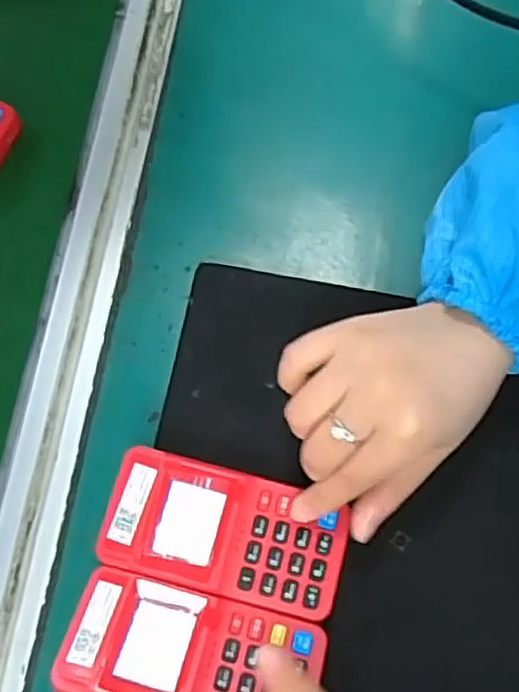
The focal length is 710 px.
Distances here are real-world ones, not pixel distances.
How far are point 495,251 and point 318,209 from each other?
141 mm

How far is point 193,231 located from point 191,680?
0.25 m

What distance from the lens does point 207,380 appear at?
40.2 centimetres

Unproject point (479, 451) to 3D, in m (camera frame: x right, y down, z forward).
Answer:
(0.121, 0.058, 0.387)

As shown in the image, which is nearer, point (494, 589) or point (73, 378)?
point (494, 589)

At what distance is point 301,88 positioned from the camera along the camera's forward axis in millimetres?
474

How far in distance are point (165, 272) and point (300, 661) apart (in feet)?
0.76

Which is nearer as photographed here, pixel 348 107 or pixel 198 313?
pixel 198 313

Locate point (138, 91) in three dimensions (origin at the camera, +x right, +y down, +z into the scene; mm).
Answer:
(-80, -168, 472)

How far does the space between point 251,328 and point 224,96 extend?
16.9 centimetres

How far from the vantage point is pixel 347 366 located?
323mm

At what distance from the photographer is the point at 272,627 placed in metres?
0.35

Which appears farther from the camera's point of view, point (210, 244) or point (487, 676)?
point (210, 244)

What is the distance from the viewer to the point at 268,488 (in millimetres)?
364

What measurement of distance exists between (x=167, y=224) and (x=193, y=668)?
25.3cm

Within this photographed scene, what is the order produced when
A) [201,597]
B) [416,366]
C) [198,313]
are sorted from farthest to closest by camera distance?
[198,313], [201,597], [416,366]

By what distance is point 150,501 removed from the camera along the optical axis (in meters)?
0.36

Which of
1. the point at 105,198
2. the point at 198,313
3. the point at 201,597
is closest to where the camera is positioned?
the point at 201,597

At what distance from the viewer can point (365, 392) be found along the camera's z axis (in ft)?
1.03

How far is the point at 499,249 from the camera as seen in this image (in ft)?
1.07

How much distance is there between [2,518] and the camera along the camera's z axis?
0.40m

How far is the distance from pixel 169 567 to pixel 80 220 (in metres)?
0.22

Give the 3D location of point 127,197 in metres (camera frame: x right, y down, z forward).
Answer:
(-0.084, -0.094, 0.452)
